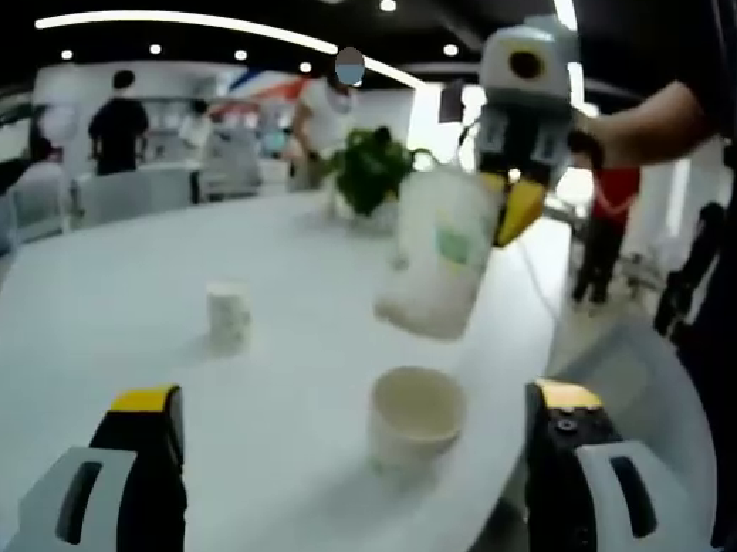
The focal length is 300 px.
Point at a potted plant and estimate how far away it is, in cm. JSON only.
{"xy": [368, 170], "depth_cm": 79.7}
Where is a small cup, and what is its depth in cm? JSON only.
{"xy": [230, 312], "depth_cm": 35.5}
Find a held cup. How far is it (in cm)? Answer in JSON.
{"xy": [439, 256], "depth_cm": 15.2}
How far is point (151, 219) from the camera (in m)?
0.919
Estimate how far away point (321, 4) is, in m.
2.899
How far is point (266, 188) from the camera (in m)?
2.638
